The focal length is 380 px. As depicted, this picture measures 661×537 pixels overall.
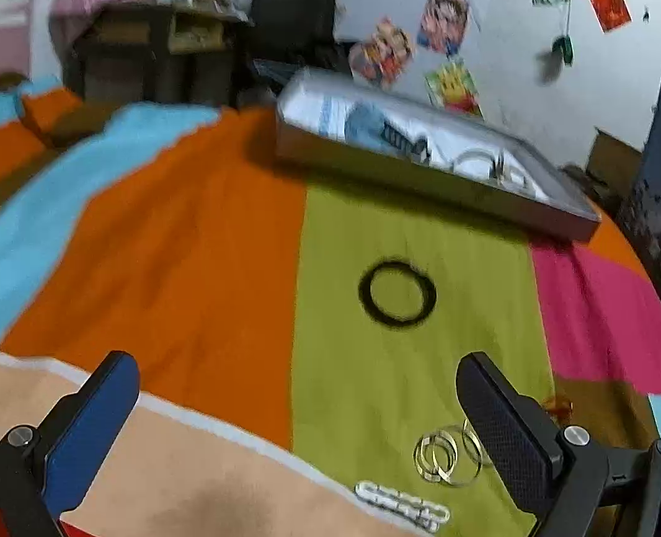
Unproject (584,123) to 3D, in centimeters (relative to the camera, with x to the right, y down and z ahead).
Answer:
(172.6, -92.3, 200.7)

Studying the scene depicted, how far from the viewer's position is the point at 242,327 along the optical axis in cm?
22.9

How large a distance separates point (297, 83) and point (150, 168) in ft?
0.72

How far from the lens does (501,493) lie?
203 millimetres

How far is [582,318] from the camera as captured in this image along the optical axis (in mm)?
302

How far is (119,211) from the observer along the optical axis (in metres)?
0.27

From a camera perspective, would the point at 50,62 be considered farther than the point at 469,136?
Yes

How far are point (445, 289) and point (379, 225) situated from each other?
0.07 meters

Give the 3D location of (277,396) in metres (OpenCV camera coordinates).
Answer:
(-0.029, 0.074, 0.210)

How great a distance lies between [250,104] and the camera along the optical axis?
2.02m

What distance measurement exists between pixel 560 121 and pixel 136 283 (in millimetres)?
2603

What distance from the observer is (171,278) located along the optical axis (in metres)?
0.23

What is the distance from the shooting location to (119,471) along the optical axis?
14.3cm

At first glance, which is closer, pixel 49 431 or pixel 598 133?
pixel 49 431

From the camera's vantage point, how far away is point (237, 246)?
0.26 meters

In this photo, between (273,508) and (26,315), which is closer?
(273,508)

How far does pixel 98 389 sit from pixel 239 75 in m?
1.85
